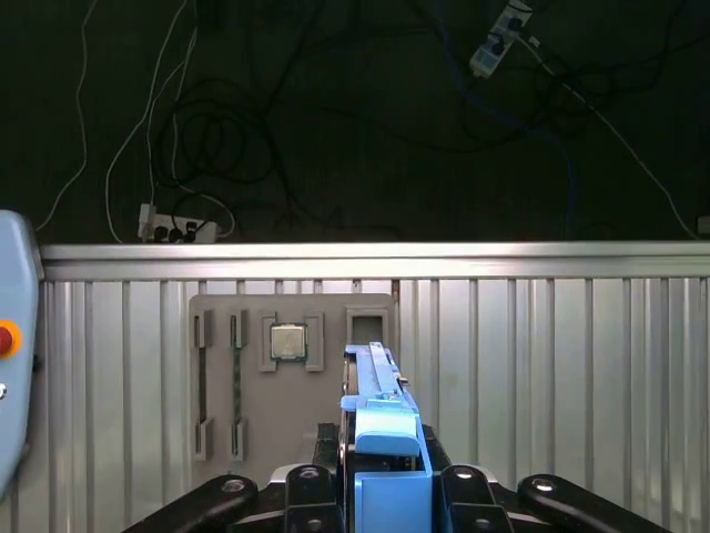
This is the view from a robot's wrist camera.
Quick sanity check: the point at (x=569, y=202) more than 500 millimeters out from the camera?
Yes.

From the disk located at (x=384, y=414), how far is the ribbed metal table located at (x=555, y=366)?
Approx. 380 millimeters.

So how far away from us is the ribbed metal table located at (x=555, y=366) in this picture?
Approx. 451 millimeters.

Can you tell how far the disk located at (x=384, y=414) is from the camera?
Approx. 131 millimeters.

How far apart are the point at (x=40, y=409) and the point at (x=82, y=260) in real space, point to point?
Approx. 161 millimeters.

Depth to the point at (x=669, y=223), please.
Approx. 1296 millimeters.

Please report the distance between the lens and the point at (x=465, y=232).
Approx. 1293 millimeters.

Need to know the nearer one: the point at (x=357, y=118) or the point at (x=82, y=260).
The point at (x=82, y=260).

